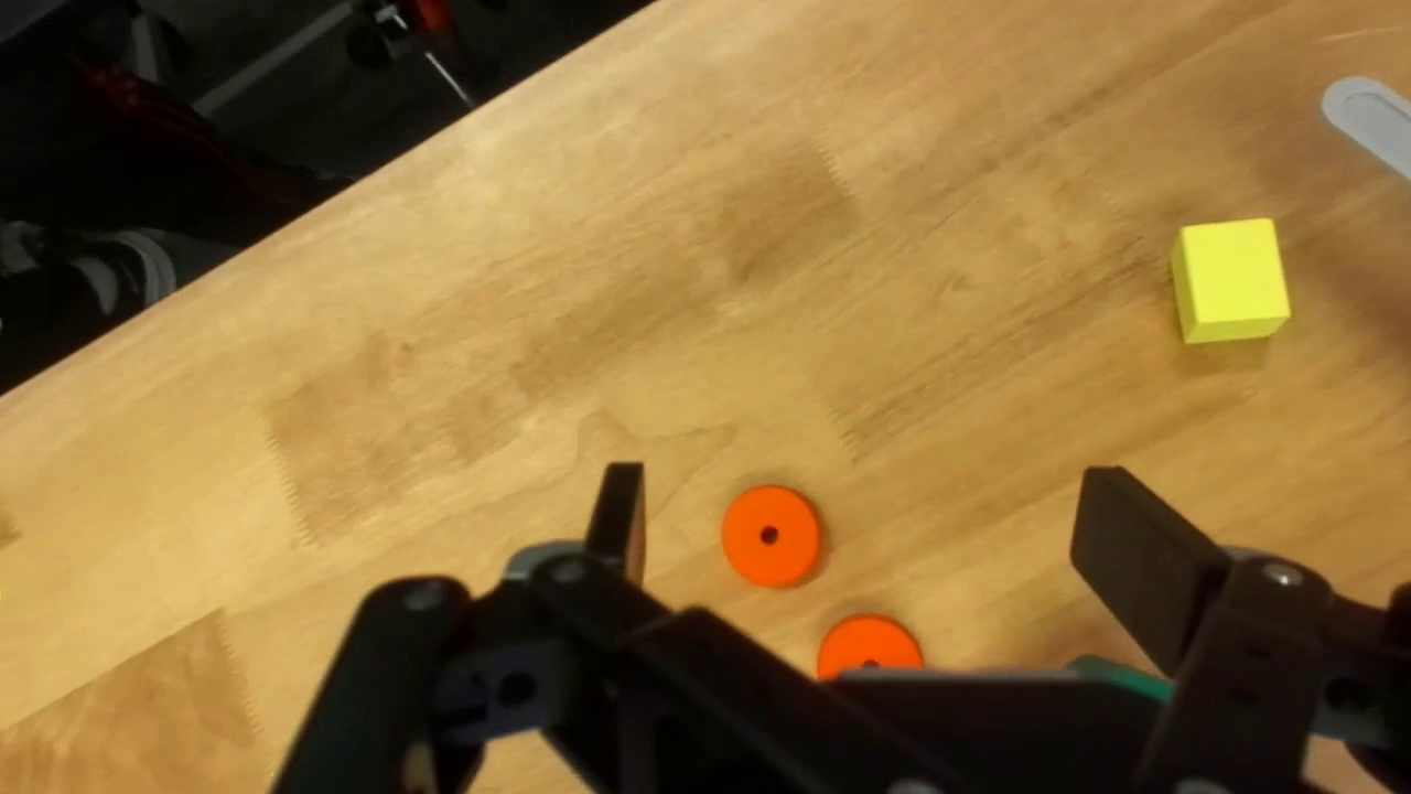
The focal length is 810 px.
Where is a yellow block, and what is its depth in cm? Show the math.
Location: (1227, 268)
Edges: (1220, 223), (1239, 338)
Size in the image = √((1239 − 1220)² + (338 − 223)²) = 117 px
Real size ≈ 4.0 cm
Distance = focal length × real size ÷ size in the image = 810 × 4.0 ÷ 117 = 27.7 cm
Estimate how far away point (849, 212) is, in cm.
32.8
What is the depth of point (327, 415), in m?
0.355
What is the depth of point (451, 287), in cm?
35.6
